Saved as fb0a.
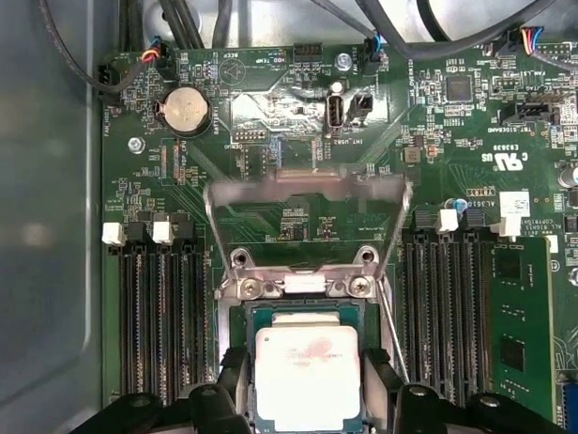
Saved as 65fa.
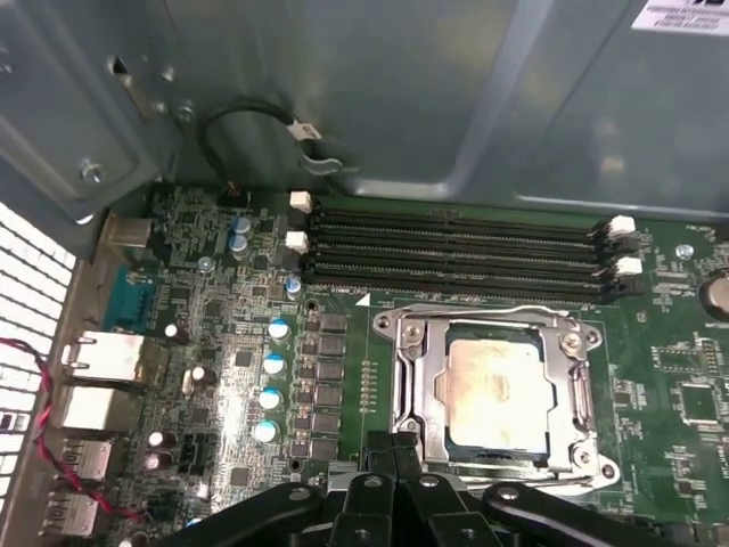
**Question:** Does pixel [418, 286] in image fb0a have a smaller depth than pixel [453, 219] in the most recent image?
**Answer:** Yes

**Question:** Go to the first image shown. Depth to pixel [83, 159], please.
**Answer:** 15.7 centimetres

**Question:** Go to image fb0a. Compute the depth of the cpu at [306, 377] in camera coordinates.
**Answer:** 15.3 centimetres

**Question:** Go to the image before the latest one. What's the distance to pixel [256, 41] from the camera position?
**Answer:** 18.4 centimetres

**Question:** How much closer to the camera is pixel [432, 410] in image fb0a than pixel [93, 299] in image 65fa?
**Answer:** 7.9 centimetres

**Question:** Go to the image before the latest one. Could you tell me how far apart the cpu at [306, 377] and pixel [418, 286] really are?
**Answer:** 6.1 centimetres

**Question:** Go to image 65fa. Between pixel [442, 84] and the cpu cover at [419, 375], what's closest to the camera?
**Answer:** Pixel [442, 84]

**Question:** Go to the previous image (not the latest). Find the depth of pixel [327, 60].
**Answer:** 16.9 centimetres

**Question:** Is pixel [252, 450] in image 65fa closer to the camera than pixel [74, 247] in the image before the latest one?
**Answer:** No

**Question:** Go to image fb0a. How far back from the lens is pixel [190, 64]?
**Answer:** 16.9 centimetres

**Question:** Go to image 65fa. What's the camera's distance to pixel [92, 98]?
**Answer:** 13.0 centimetres

